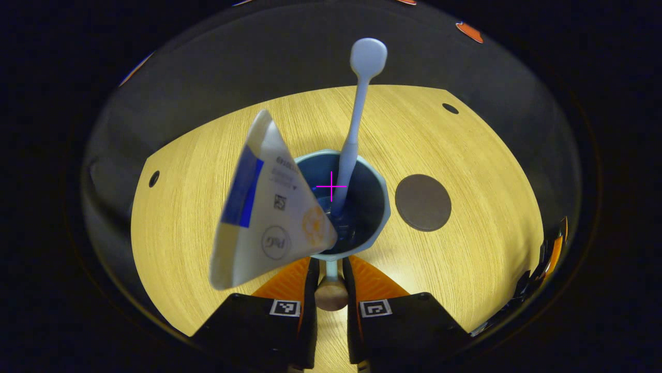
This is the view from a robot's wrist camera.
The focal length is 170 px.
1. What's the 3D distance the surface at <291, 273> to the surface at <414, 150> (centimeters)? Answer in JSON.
{"value_cm": 29.9}
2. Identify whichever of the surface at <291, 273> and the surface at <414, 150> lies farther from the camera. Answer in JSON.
{"value": "surface at <414, 150>"}
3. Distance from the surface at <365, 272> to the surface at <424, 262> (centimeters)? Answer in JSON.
{"value_cm": 15.5}
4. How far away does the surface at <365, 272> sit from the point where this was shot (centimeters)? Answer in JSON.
{"value_cm": 10.2}
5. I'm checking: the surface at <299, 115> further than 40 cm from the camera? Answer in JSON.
{"value": false}
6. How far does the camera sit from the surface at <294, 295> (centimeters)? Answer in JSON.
{"value_cm": 7.5}
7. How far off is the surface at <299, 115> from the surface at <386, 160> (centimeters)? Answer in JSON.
{"value_cm": 22.4}
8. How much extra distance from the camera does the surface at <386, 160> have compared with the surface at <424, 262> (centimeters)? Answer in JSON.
{"value_cm": 7.9}
